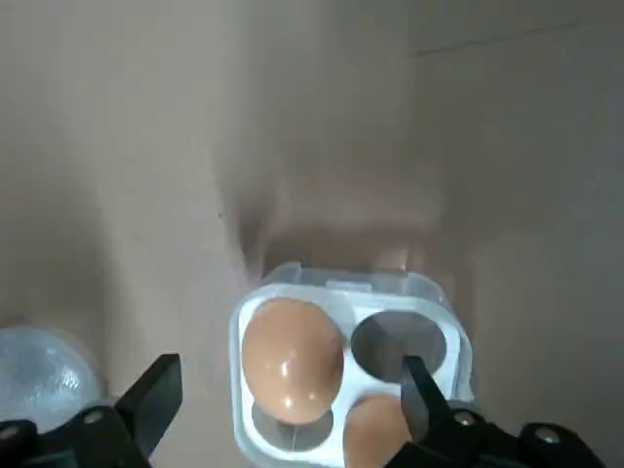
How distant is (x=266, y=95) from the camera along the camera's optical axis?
172 mm

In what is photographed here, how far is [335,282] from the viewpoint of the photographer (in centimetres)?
17.0

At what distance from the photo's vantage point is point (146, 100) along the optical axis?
18.2cm

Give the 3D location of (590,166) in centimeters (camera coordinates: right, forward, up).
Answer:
(11.7, 15.9, 3.1)

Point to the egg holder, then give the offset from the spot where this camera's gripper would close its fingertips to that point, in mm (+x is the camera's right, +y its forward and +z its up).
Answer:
[340, 288], offset (20, 8, 30)

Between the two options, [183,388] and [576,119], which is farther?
[183,388]

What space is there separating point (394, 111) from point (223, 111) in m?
0.079

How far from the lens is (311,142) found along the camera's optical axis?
6.89 inches

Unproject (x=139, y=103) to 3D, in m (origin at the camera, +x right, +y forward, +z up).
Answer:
(-0.085, 0.183, 0.066)

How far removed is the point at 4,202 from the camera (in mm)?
213

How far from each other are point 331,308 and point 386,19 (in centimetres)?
12.4

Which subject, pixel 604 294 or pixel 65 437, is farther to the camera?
pixel 604 294

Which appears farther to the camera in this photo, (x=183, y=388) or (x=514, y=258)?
(x=183, y=388)

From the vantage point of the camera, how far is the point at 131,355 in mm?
232

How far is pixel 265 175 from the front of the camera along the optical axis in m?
0.183

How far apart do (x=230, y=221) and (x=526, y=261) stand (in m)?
0.144

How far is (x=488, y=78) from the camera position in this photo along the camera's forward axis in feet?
0.510

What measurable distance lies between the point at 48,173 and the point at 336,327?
17.5 cm
